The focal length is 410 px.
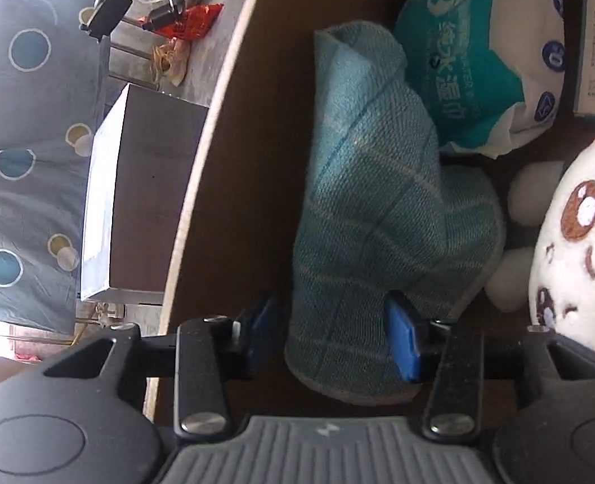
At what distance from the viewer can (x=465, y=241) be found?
0.155 metres

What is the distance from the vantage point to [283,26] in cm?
15.2

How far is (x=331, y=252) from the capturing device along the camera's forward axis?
149 millimetres

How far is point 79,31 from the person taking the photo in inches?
68.47

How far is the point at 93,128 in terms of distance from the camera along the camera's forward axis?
1.952 m

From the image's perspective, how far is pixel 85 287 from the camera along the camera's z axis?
1181 millimetres

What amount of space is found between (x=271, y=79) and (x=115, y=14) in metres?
1.750

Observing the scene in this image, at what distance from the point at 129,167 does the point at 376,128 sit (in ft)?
3.371

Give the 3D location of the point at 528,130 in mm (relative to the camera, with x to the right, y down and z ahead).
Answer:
(93, -44, 148)

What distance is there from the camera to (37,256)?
1947 millimetres

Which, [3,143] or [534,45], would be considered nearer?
[534,45]

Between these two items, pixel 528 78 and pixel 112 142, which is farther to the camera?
pixel 112 142

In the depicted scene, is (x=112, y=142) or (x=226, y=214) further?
(x=112, y=142)

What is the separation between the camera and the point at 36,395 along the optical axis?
0.194 feet

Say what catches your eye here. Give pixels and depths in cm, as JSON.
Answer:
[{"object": "open cardboard box", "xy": [232, 140], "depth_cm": 15.4}, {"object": "folded teal towel", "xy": [367, 219], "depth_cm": 14.3}]

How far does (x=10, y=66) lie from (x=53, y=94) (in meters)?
0.286

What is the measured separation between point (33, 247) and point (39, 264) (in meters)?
0.099

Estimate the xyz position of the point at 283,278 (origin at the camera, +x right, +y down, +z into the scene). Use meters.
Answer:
(-0.006, 0.016, 0.181)
